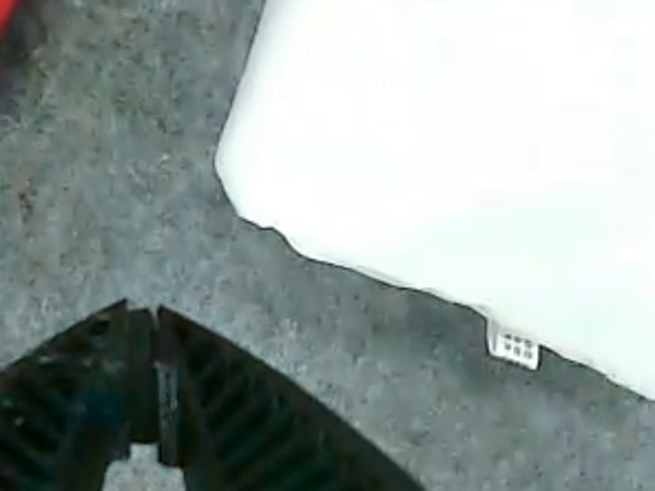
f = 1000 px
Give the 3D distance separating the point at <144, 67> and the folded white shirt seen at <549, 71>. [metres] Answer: I'd say 0.10 m.
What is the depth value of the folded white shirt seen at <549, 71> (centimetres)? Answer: It's about 26 cm away.
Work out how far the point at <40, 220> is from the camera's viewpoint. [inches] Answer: I'd estimate 10 in.
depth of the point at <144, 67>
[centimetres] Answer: 25 cm or so.
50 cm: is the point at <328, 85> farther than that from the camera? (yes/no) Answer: No
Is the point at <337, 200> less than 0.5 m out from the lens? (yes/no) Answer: Yes
